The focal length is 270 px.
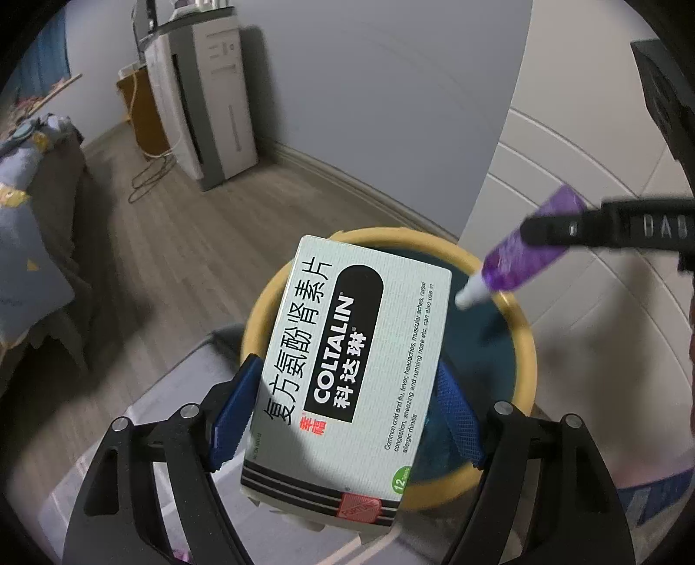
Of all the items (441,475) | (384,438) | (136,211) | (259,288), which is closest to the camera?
(384,438)

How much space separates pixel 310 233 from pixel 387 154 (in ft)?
0.870

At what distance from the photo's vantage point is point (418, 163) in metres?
0.498

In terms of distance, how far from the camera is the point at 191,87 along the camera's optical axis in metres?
0.488

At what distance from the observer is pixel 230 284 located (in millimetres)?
557

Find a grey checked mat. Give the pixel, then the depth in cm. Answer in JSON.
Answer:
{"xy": [195, 382], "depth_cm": 21.0}

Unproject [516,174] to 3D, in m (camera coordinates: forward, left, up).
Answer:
(0.239, -0.189, 0.127)

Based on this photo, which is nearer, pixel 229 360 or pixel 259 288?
pixel 229 360

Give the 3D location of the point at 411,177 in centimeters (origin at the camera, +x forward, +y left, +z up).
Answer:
(53.4, -13.7, 23.8)

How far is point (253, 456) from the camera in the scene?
89 mm

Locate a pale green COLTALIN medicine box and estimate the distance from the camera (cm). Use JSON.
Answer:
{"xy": [352, 374], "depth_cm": 9.9}

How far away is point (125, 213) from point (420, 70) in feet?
3.463

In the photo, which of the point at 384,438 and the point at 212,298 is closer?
the point at 384,438

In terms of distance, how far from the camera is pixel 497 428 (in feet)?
0.212

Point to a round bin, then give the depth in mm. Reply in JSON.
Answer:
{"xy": [528, 348], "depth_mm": 202}

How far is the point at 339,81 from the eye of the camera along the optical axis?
475mm

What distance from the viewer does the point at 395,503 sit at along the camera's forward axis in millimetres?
77

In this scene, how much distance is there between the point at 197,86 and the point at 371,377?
839 millimetres

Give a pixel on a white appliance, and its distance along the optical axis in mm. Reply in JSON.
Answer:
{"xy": [209, 100], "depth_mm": 559}

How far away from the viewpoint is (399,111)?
441mm

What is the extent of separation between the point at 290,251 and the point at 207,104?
53.0cm
